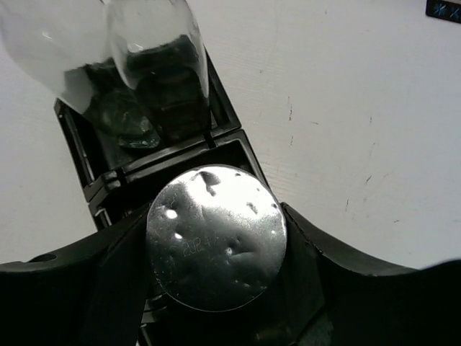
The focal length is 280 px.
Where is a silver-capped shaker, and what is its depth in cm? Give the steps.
Location: (217, 236)
Edges: (216, 165), (216, 311)
Span in pixels = 311 - 165 = 146 px
Physical span: about 5.6 cm
Depth = focal length * physical span / span in pixels = 280 * 5.6 / 146 = 10.7 cm
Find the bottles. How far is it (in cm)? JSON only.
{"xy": [155, 72], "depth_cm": 16.8}
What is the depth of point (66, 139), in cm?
30.8
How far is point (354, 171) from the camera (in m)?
0.353
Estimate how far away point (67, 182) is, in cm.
33.5
